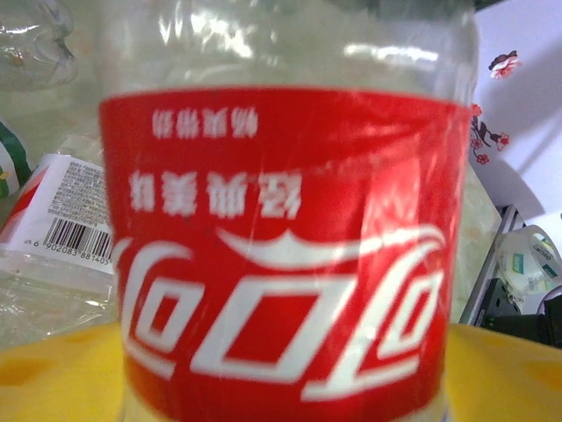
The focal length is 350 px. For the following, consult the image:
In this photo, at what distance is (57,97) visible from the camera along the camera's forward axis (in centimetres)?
22.4

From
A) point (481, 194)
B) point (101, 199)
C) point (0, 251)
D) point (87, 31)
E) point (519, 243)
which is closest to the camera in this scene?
point (0, 251)

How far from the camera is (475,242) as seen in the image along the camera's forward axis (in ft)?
1.67

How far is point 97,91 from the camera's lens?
240mm

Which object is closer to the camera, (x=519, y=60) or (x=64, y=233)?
(x=64, y=233)

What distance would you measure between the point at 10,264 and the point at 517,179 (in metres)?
0.73

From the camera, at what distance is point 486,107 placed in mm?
603

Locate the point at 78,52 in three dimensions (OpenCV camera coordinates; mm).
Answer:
(-143, -112, 242)

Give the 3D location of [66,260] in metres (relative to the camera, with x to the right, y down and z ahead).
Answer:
(-0.092, 0.021, 0.146)

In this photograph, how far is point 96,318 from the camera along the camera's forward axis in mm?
197

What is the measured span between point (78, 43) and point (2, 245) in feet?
0.56

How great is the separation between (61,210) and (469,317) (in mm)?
457

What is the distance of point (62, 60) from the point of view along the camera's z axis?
22.9 centimetres

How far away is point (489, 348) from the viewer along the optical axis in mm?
79

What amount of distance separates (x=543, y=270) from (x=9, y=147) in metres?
0.65

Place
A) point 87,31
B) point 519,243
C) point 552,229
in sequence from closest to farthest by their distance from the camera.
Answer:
point 87,31
point 519,243
point 552,229

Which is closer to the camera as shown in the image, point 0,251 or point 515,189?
point 0,251

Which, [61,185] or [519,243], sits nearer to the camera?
[61,185]

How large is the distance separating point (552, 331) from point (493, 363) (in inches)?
16.14

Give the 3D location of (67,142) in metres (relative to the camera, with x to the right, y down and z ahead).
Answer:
(-0.137, -0.043, 0.219)

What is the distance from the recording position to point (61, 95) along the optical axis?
22.6 cm

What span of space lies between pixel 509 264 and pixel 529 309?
0.08 m

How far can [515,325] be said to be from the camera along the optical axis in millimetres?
408
